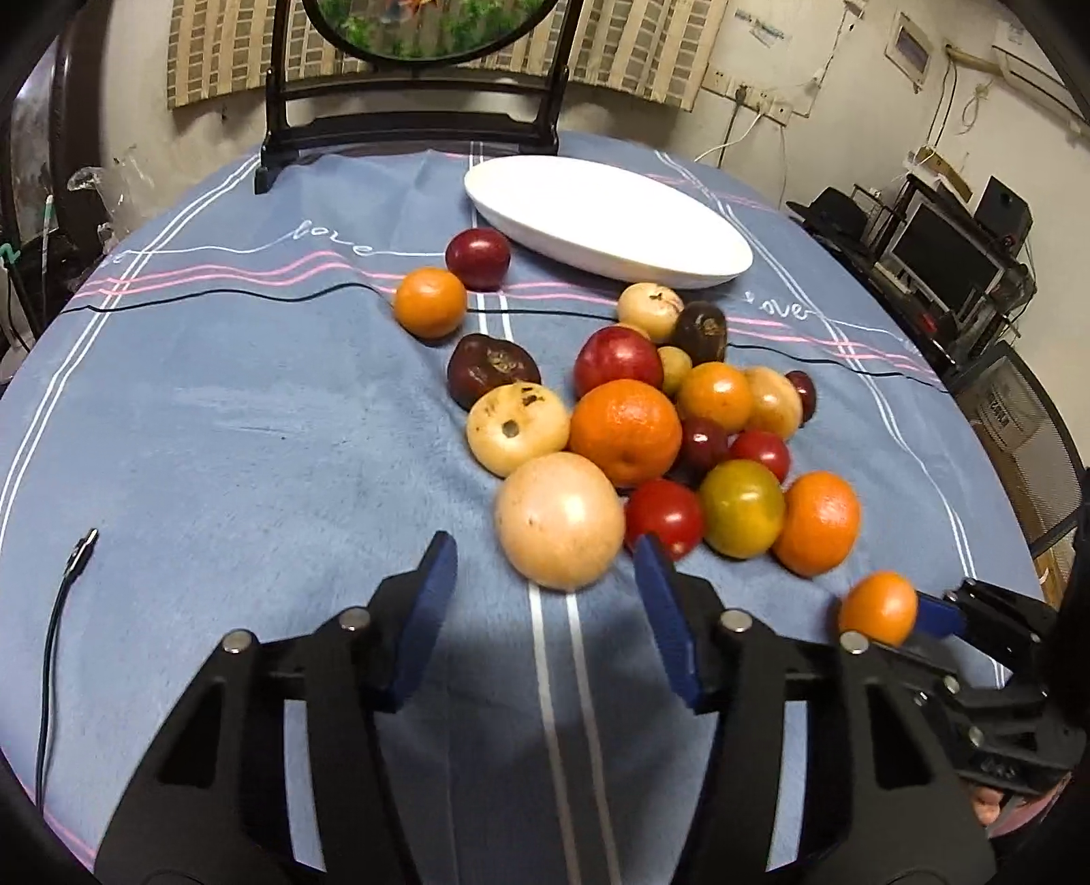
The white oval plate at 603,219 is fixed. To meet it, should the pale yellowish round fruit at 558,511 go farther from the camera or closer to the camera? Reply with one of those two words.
farther
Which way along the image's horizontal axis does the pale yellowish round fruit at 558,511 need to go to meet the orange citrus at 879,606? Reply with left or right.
right
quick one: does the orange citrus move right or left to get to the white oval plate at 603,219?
left
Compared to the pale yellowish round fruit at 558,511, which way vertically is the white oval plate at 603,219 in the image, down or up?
up
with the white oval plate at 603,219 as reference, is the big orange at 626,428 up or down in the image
down
